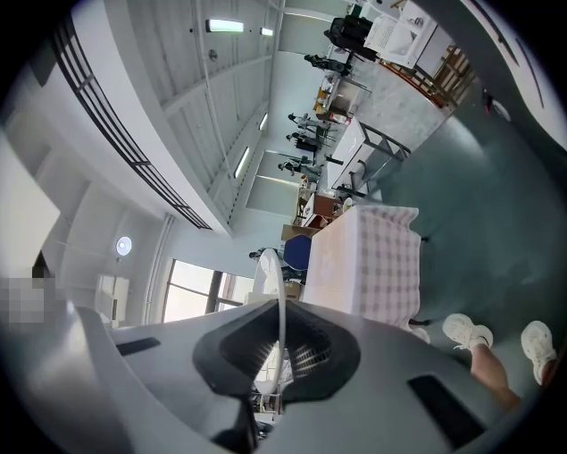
distance from camera to the point at <241, 127> (m) = 3.35
the point at <212, 222> observed depth (m) = 3.15
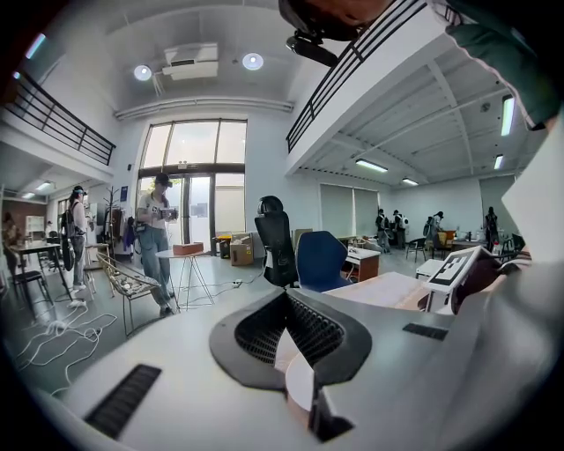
distance from camera to the point at <225, 210> (m) = 3.50
the point at <218, 203> observed depth (m) = 3.45
